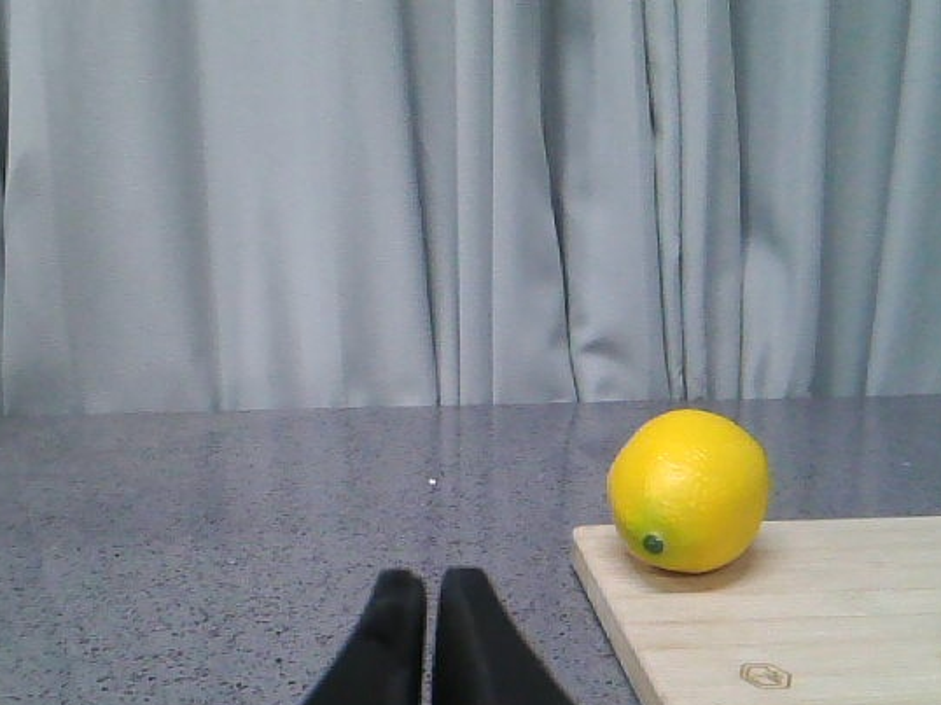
Measure the width of the lemon from the image.
Answer: roughly 2.6 inches
How far from the camera would you say the lemon is?
Answer: roughly 14.2 inches
